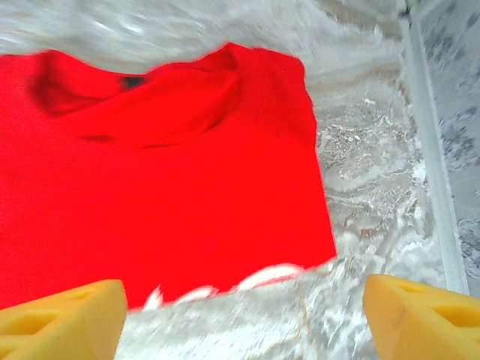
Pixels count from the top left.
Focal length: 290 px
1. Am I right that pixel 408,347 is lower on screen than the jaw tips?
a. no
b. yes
b
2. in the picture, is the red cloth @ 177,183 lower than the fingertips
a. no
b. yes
a
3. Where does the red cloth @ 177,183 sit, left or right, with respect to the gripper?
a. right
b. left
b
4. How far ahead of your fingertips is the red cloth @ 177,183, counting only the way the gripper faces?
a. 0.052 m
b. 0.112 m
b
